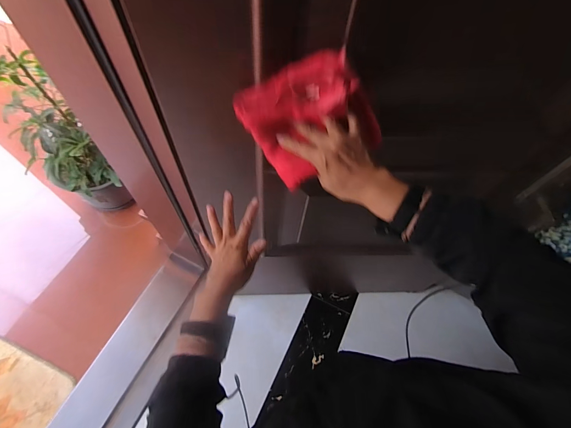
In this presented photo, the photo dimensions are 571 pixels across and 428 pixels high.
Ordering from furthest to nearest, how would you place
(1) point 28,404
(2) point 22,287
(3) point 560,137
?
(2) point 22,287, (1) point 28,404, (3) point 560,137

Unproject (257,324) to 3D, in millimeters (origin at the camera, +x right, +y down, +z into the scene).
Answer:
(-125, 496, 1417)

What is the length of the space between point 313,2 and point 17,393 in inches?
66.13

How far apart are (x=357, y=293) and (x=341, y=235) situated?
0.937 feet

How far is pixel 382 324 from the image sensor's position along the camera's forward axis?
54.87 inches

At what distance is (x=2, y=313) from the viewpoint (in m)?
1.611

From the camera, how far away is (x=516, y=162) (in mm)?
581

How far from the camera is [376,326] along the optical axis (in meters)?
1.394

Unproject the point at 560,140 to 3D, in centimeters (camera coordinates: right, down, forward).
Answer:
(47.8, -12.8, 54.6)

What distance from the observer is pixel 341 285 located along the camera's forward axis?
4.868ft

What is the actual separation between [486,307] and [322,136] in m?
0.296

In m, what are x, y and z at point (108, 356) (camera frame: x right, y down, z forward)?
(-0.737, 0.593, 1.307)

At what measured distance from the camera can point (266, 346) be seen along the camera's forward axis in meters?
1.353

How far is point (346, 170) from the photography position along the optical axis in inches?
17.29

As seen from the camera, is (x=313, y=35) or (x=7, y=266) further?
(x=7, y=266)

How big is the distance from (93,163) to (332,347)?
131.7 cm

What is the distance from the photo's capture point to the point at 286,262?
1.499 m

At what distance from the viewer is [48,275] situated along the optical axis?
1.829m

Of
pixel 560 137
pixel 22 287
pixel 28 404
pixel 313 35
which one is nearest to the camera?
pixel 313 35

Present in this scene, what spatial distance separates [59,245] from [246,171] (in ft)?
6.250

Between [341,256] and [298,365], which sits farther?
[341,256]

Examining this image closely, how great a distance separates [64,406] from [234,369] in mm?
661
